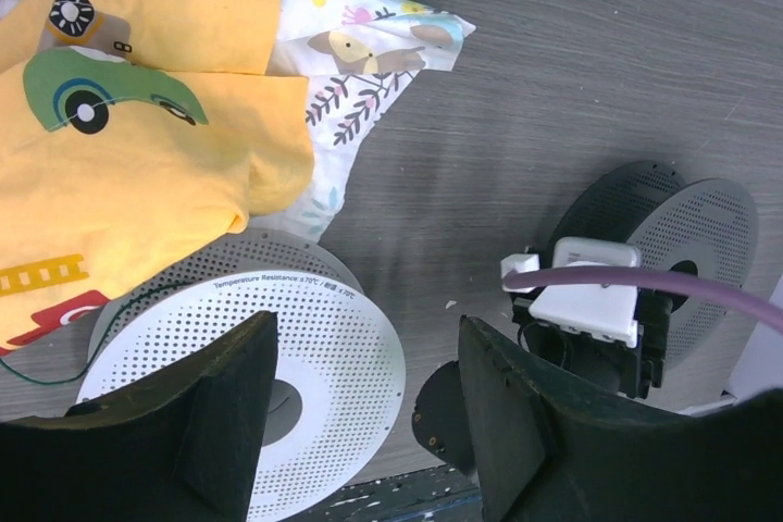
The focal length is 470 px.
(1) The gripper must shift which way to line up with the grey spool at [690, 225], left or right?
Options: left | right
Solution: right
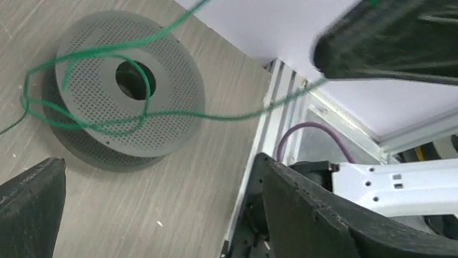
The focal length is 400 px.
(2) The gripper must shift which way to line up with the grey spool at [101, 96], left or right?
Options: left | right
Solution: left
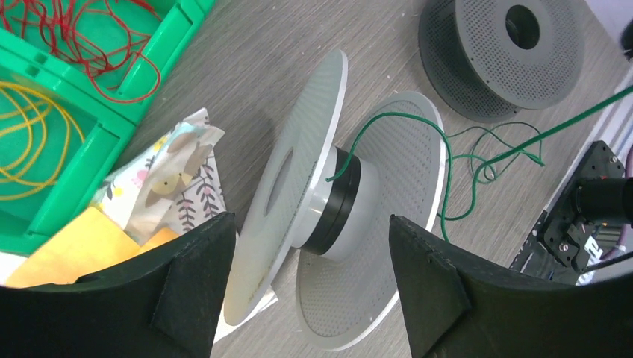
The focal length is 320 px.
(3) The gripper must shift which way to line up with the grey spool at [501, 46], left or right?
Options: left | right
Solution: right
